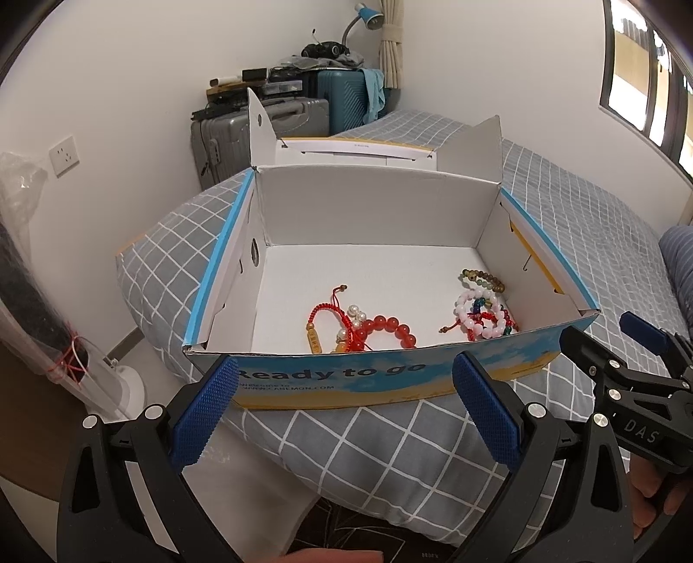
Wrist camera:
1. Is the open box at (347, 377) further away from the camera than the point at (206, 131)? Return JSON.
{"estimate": false}
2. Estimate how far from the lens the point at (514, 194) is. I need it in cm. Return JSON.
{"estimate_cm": 63.8}
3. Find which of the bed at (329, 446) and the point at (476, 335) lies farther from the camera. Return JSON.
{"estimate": "point at (476, 335)"}
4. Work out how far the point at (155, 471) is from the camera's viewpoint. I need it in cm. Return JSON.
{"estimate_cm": 4.0}
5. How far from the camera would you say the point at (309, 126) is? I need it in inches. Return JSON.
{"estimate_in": 31.3}
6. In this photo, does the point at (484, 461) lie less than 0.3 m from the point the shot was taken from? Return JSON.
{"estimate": true}
